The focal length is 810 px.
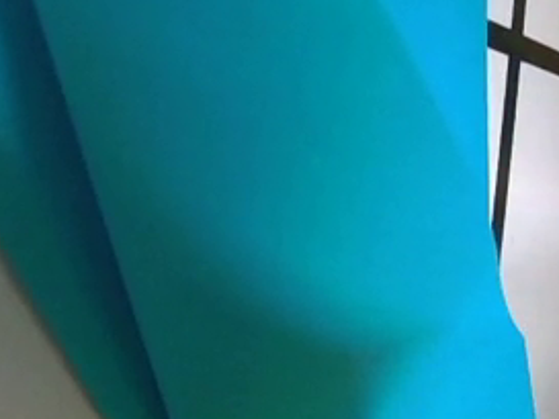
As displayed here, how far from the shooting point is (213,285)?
0.077 m

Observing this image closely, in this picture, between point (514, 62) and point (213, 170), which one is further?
point (514, 62)

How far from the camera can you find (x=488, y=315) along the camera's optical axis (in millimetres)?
110

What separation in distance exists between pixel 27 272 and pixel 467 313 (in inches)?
2.37

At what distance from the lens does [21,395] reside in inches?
2.69

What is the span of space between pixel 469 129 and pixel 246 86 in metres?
0.044

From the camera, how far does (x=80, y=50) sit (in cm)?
6.6

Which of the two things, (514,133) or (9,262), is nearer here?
(9,262)

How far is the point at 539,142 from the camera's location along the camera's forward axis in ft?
0.428

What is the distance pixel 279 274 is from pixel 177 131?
1.9cm

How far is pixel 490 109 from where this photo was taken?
11.8cm

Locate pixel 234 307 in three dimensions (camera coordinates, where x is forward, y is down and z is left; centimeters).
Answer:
(7.9, 1.0, 0.4)

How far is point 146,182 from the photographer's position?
0.071m

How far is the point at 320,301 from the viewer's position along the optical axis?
8.6cm

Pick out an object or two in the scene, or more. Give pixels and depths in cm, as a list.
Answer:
- sheet [240,135]: 7.5 cm

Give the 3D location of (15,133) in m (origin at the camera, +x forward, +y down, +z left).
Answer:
(0.066, -0.006, 0.021)
